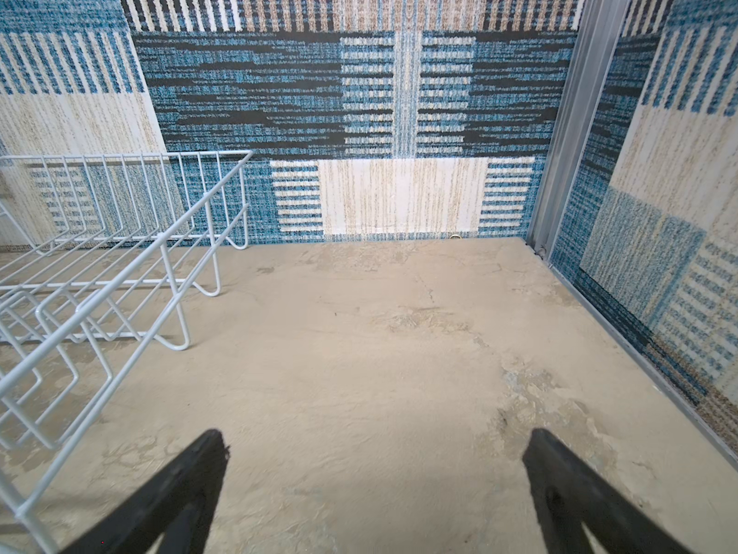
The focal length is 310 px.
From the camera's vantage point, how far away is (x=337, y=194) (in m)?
0.483

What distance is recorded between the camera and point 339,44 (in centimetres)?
38.9

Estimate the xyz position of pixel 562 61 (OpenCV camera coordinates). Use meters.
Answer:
(0.255, -0.266, 0.399)

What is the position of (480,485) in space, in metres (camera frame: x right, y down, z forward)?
(0.072, 0.125, 0.199)

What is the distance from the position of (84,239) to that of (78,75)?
0.218 m

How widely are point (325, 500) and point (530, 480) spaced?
0.480 ft

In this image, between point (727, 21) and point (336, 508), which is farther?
point (727, 21)

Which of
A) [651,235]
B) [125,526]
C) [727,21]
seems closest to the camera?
[125,526]

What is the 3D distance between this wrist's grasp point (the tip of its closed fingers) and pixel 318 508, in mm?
131

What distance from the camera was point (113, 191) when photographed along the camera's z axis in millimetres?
458

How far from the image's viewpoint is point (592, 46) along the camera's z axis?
37.3cm

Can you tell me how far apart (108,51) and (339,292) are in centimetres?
39.9

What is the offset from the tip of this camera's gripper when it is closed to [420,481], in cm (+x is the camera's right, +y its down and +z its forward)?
(3.2, 7.5, 10.8)

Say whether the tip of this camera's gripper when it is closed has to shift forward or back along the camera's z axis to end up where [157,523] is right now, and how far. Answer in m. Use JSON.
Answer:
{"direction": "back", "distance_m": 0.027}

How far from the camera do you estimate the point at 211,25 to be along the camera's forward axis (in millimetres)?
377

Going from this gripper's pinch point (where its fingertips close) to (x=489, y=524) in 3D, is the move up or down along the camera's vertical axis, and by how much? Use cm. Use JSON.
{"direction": "down", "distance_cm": 8.7}

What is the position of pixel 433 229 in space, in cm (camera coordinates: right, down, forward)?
(10.7, -7.4, 51.3)

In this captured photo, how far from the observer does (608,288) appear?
38.6cm

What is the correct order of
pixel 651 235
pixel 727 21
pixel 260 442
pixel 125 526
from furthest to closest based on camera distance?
pixel 651 235
pixel 727 21
pixel 260 442
pixel 125 526

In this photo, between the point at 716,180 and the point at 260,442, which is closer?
the point at 260,442

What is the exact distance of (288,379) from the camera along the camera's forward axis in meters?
0.269

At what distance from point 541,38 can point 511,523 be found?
48.7cm

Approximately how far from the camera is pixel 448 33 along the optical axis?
1.261 feet

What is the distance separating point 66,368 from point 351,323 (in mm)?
254

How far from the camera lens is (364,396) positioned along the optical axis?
254 mm

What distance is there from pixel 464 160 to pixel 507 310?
23.2 centimetres
